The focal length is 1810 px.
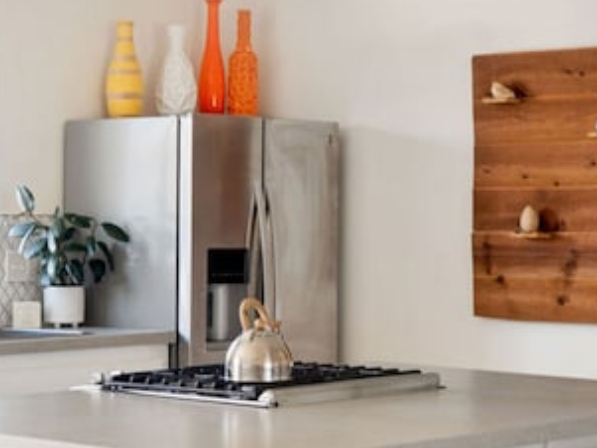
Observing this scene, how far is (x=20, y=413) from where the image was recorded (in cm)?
417

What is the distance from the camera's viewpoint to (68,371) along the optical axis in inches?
253

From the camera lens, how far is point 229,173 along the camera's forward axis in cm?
691

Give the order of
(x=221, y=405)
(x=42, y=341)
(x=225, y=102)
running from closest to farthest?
(x=221, y=405), (x=42, y=341), (x=225, y=102)

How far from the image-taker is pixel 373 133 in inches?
290

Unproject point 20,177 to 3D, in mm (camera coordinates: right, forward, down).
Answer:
(-1086, 7035, -182)

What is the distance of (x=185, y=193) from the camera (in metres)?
6.79

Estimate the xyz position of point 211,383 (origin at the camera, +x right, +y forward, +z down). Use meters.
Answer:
(-0.22, 4.59, 0.40)

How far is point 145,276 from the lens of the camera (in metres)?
6.93

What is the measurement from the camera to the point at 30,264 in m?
7.07

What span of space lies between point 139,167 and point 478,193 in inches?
51.5

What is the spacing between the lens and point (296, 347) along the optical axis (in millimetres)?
7177

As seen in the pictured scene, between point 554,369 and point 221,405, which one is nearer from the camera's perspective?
point 221,405

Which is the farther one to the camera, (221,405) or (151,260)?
(151,260)

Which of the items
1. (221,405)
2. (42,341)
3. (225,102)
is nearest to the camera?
(221,405)

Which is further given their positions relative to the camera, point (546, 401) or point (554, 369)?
point (554, 369)

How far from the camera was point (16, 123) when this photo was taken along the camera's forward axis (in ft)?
23.0

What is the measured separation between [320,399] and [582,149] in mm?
2566

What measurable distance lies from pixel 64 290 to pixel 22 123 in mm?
690

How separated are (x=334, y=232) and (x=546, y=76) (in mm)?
1095

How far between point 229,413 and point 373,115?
10.8 feet

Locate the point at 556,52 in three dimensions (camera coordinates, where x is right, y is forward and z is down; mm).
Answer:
(956, 6813, -638)

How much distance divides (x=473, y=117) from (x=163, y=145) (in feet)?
3.95
